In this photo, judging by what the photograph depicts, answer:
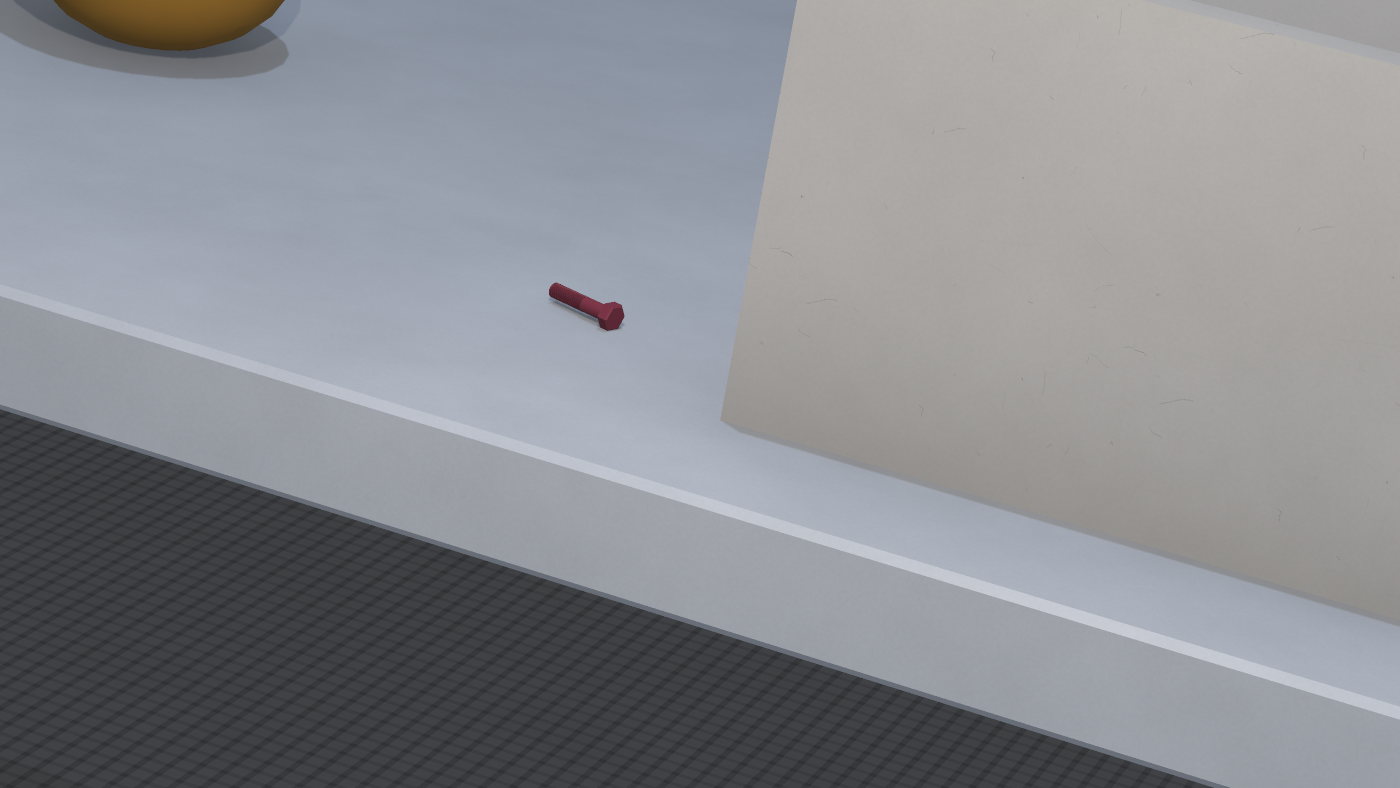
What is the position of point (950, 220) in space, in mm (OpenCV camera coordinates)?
(56, -39, 918)

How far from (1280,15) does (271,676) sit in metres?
1.426

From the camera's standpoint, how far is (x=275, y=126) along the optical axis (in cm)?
111.0

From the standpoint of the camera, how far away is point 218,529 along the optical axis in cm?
261.2

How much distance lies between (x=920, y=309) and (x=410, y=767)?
4.725 ft

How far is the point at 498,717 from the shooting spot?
2416 millimetres

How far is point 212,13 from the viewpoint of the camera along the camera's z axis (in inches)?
44.62

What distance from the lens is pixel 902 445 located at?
0.936 m

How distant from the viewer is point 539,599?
2.594m

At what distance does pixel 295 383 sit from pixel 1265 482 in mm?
218

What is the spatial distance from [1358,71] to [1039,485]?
0.120 m

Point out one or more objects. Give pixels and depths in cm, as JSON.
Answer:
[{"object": "bolt", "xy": [590, 306], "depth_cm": 100.0}]

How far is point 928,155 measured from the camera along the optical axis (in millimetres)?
916

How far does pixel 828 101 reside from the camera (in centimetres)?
92.1

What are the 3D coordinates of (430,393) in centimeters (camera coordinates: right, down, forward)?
(-6.1, 0.0, 93.5)

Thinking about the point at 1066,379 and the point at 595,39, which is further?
the point at 595,39

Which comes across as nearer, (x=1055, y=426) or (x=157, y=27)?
(x=1055, y=426)

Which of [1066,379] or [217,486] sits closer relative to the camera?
[1066,379]
